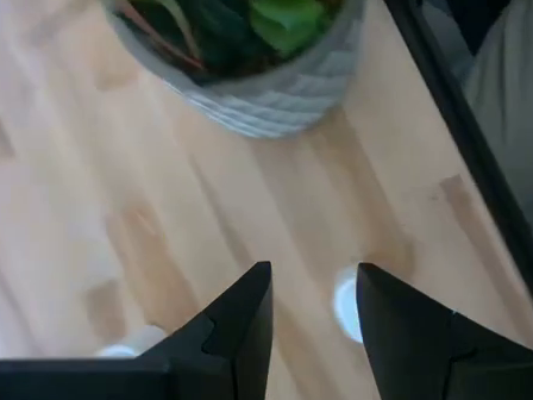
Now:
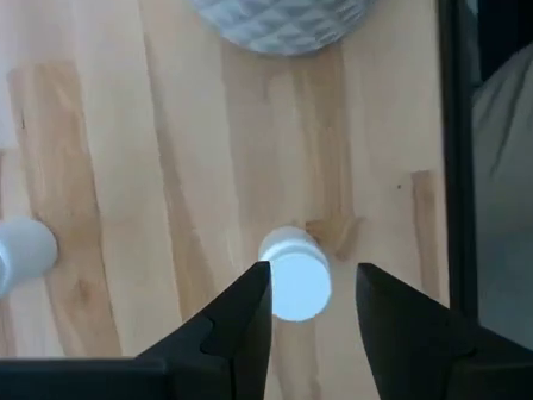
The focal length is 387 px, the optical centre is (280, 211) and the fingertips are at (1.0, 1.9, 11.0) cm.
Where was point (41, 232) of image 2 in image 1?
[156, 333]
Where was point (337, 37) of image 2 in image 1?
[334, 103]
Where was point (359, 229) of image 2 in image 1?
[414, 247]
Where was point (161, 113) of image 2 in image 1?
[219, 210]
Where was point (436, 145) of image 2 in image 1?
[451, 150]
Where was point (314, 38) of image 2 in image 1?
[317, 112]
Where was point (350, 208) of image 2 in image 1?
[399, 233]
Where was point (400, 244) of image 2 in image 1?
[454, 248]
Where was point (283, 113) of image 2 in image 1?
[313, 176]
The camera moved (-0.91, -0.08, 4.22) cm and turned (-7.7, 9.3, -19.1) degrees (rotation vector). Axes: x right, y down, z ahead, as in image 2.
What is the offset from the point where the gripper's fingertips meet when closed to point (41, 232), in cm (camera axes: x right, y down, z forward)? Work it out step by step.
Match in image 1: (156, 333)
Lens distortion: small, but there's too little parallax to triangulate reliably
Depth: about 23.7 cm
Right of the camera: about -14.8 cm
Down from the camera: about 1.3 cm
From the fingertips = (right, down, depth) - fingertips = (-14.8, 1.3, 23.7) - (1.0, 1.9, 11.0) = (-15.8, -0.6, 12.7) cm
Between the fingers? no
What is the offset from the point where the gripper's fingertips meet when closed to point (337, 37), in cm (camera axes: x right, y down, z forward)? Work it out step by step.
Match in image 1: (334, 103)
Lens distortion: small
With the camera's turn undone = (334, 103) rotated by (7.7, -9.3, 19.1) degrees = (315, 62)
Parallax in y = 62 - 37 = 25 px
Pixels from centre = 62 - 211 = -149 px
Depth = (focal length * move down - pixels from centre * move ahead) / parallax = (387 * (-0.08) - (-149) * 4.22) / 25 = (-30.96 - (-628.78)) / 25 = 597.82 / 25 = 23.9 cm
Right of the camera = (x - centre x) * depth / focal length = (337 - 280) * 23.9 / 387 = 3.5 cm
Down from the camera = (y - centre y) * depth / focal length = (37 - 211) * 23.9 / 387 = -10.7 cm
From the fingertips = (right, down, depth) - fingertips = (3.5, -10.7, 23.9) - (1.0, 1.9, 11.0) = (2.5, -12.6, 12.9) cm
Between the fingers? no
